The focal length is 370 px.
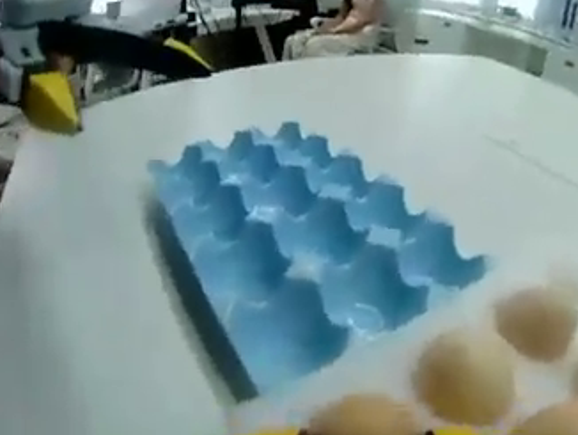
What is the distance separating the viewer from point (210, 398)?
0.548ft

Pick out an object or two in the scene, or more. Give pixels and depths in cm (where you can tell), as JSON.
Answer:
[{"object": "blue moulded egg tray", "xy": [302, 254]}, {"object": "white tabletop", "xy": [87, 354], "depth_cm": 19.0}]

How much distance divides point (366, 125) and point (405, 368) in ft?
1.159

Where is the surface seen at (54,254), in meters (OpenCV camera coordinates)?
(-0.199, 0.024, 0.266)

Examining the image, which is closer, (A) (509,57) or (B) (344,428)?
(B) (344,428)

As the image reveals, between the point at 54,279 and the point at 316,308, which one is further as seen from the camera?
the point at 54,279

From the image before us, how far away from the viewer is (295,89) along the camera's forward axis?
57.4 centimetres

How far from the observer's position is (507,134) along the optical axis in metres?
0.438

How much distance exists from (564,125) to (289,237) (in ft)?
1.859

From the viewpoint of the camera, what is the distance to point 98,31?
0.250 meters

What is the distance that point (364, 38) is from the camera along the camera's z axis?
2034mm

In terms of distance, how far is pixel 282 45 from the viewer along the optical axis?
230.0 centimetres

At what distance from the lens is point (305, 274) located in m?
0.178

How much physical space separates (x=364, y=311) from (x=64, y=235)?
0.263 m

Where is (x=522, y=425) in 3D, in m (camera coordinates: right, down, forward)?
(0.081, 0.075, 0.099)

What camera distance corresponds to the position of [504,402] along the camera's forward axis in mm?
109

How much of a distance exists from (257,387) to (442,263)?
0.438ft

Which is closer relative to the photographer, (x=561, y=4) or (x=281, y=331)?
(x=281, y=331)
